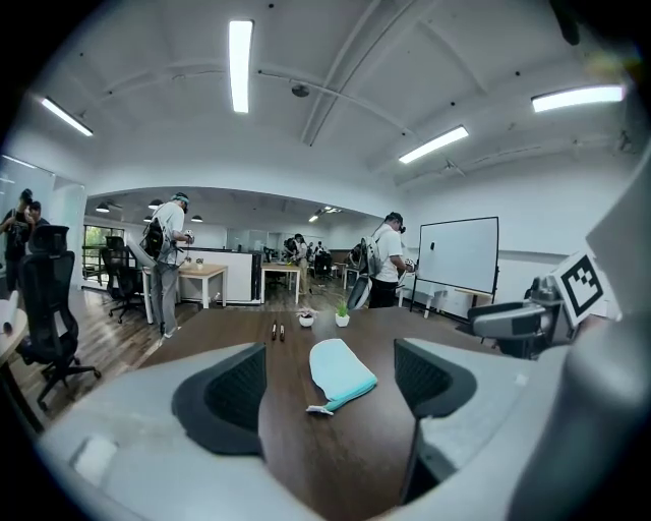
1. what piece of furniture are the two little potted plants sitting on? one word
table
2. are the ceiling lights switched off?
no, they're on
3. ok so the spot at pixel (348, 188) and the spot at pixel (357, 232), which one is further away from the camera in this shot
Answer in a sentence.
Between the spot at pixel (348, 188) and the spot at pixel (357, 232), the one lying at greater depth is the spot at pixel (357, 232).
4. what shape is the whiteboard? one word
rectangular
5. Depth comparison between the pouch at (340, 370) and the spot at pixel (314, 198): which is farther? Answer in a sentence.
Comparing how far the pouch at (340, 370) and the spot at pixel (314, 198) are from the camera, the farther is the spot at pixel (314, 198).
